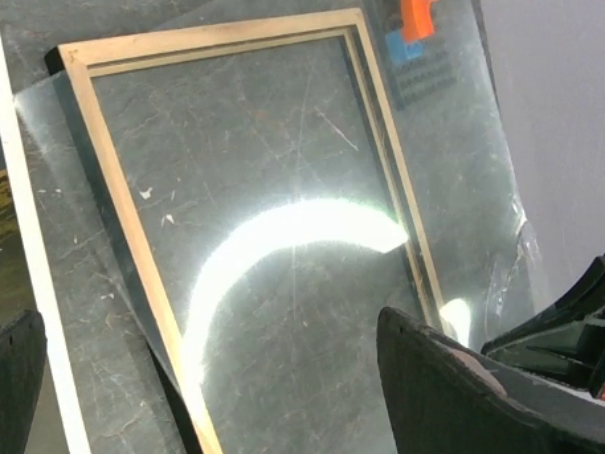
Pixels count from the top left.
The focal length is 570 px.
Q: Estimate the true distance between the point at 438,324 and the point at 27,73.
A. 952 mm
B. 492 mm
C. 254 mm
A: B.
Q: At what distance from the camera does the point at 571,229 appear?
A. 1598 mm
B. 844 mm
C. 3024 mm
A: B.
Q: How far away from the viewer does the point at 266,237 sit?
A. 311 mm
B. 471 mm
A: B.
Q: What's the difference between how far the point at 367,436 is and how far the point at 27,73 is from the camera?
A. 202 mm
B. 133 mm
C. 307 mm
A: A.
